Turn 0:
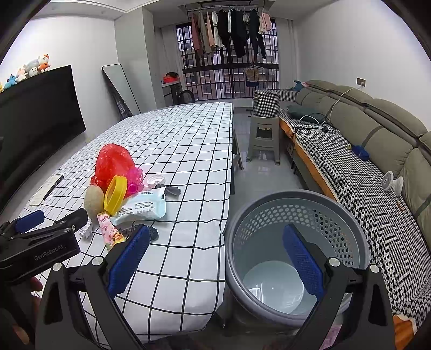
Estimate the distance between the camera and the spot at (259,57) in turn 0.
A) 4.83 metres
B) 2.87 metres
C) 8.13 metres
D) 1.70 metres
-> B)
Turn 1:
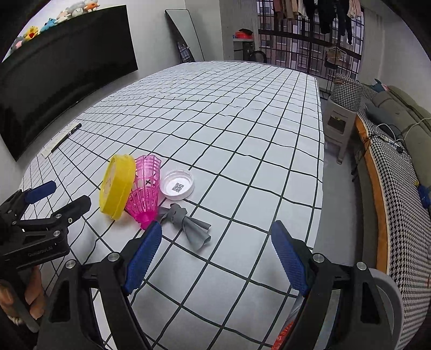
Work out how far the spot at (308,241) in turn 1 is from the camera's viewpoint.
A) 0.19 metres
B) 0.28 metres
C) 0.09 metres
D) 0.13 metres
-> D)
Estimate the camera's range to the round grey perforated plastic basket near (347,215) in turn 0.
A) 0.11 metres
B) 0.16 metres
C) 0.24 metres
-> C)
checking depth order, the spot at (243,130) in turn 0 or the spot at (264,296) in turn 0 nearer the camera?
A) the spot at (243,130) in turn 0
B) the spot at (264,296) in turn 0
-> B)
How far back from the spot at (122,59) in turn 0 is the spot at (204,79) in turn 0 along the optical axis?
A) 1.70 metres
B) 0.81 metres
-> A)
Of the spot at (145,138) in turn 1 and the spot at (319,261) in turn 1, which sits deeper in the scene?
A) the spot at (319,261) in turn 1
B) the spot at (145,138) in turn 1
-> B)
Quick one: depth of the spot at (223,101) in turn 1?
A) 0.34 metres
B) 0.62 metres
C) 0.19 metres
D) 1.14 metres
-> A)
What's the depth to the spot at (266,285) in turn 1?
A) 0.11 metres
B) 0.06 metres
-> A)
